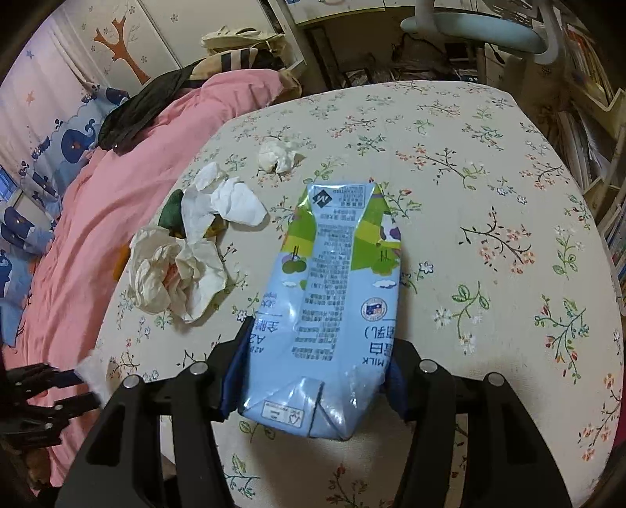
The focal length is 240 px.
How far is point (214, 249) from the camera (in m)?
0.19
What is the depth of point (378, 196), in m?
0.12
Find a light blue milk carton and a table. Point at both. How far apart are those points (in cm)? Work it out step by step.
Light blue milk carton: at (336, 281), depth ≈ 10.3 cm
Table: at (488, 187), depth ≈ 14.1 cm
Difference in the image plane ≈ 14.1 cm
Depth difference = 14.1 - 10.3 = 3.8 cm
Straight-line distance = sqrt(difference in the image plane^2 + depth difference^2) = sqrt(14.1^2 + 3.8^2) = 14.6 cm
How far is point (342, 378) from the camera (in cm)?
7.7
